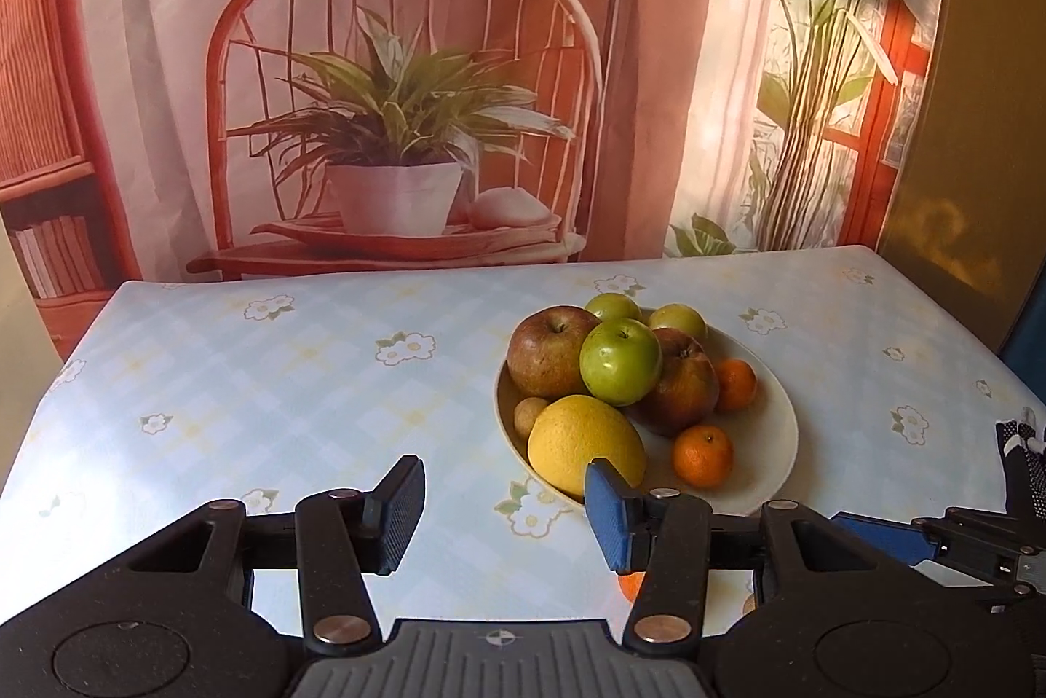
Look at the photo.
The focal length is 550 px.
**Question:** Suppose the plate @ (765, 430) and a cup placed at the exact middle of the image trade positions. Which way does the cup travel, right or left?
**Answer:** right

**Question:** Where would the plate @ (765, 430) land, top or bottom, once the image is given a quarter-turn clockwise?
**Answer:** bottom

